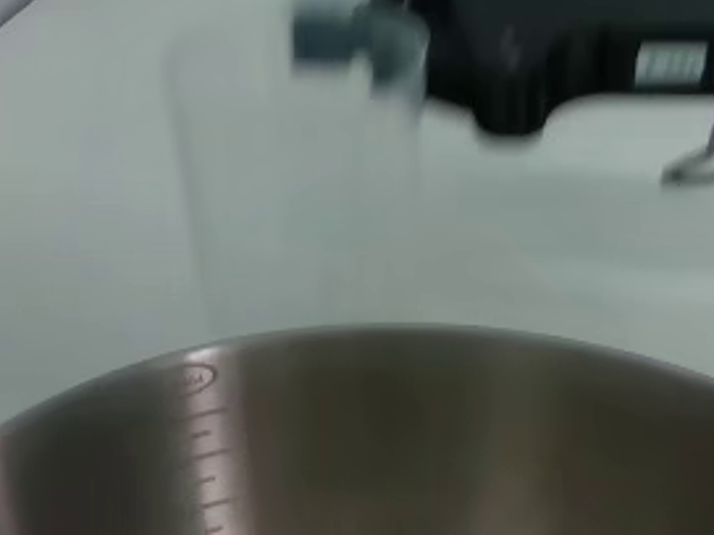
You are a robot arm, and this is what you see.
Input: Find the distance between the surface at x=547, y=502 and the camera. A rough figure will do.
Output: roughly 0.37 m
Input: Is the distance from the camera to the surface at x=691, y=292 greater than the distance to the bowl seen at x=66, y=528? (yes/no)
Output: yes
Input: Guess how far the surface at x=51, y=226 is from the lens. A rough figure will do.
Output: roughly 0.59 m
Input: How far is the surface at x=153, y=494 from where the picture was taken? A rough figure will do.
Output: roughly 0.35 m
